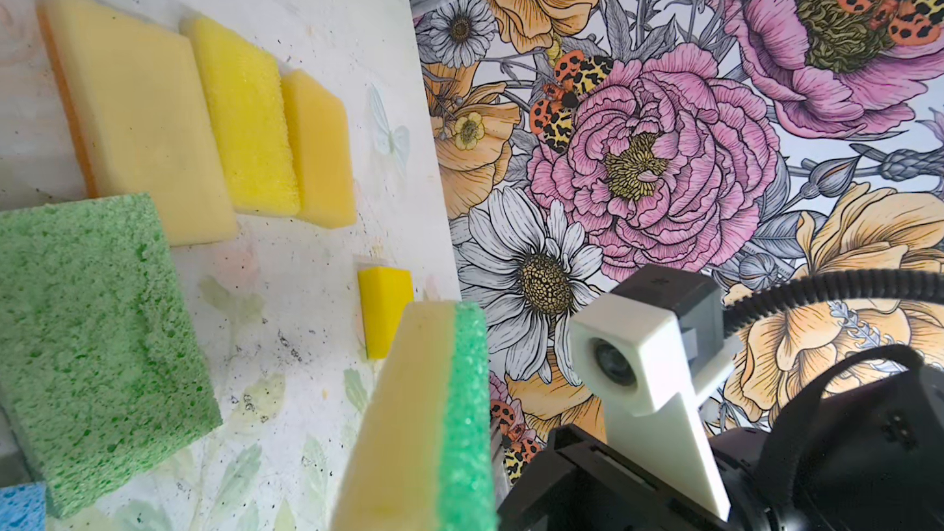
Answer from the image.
Input: Can the hand, opened 0.15 meters, get around the pale yellow sponge @ x=124, y=65? Write 1 for yes and 0 for no.
Output: 1
